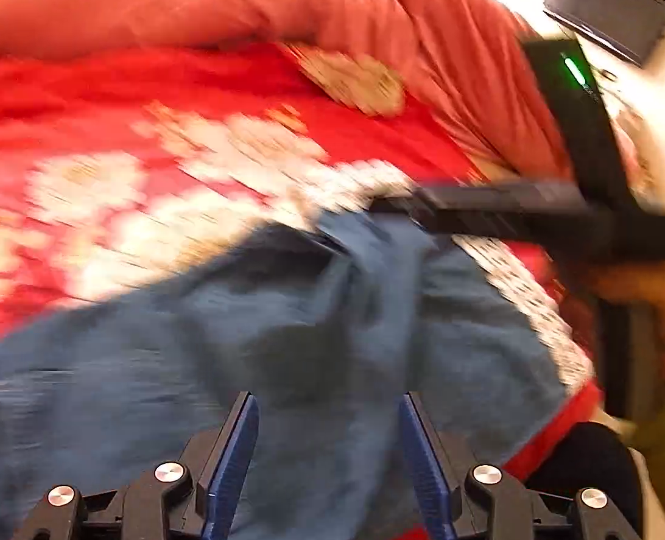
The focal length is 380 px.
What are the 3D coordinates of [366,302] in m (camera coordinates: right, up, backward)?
(0.023, -0.022, -0.259)

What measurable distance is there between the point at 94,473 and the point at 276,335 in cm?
12.7

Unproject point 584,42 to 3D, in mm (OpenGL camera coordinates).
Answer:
(1389, 1319, -1443)

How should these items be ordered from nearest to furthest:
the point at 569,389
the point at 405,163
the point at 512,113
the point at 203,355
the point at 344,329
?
the point at 203,355
the point at 344,329
the point at 569,389
the point at 405,163
the point at 512,113

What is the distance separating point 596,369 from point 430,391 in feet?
0.36

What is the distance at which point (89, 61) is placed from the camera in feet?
1.31

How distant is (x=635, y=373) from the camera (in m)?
0.15

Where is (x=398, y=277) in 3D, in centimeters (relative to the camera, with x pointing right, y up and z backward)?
(5.0, -0.5, -28.1)

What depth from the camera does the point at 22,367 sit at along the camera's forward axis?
0.442 feet

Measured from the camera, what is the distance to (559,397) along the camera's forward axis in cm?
27.8

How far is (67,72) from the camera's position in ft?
1.22

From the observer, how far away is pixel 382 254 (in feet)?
0.97

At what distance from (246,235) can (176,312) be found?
0.08 meters

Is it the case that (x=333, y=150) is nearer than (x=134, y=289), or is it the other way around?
(x=134, y=289)

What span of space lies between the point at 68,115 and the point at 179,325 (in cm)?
37.7

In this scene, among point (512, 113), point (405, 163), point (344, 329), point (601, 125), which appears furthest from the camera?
point (512, 113)

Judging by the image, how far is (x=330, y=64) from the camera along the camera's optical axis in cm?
53.3

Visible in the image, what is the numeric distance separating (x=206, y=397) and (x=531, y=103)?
657 mm

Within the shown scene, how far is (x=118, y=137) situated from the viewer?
0.35m

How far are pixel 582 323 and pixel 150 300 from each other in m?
0.25

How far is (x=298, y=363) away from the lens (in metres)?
0.21

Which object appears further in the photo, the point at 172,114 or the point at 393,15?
the point at 393,15

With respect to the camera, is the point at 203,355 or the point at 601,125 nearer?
the point at 601,125
